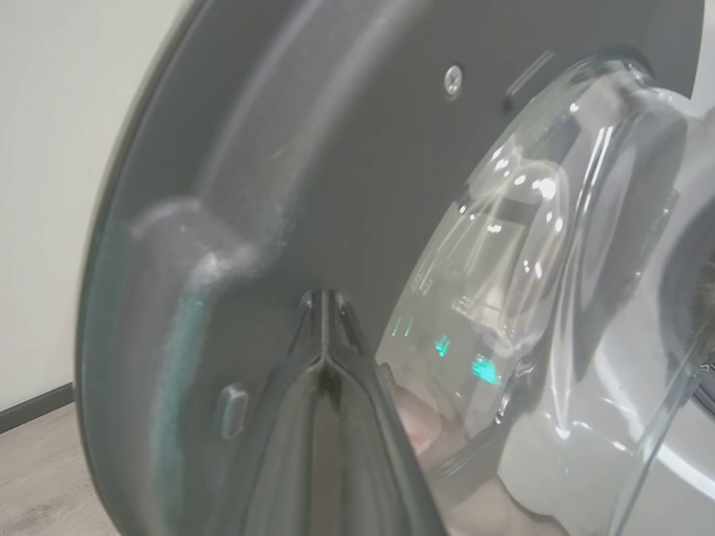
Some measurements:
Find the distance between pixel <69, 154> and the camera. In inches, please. Pixel <69, 154> sits about 23.2 inches away.
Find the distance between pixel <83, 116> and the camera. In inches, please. Pixel <83, 116> sits about 22.9 inches away.
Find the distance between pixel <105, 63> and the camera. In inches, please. Pixel <105, 63> sits about 22.5 inches away.
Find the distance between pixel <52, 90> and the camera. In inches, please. Pixel <52, 90> sits about 21.0 inches away.
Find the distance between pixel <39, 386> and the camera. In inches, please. Pixel <39, 386> sits about 27.6 inches away.
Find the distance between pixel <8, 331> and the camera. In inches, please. Pixel <8, 331> sits about 24.5 inches away.
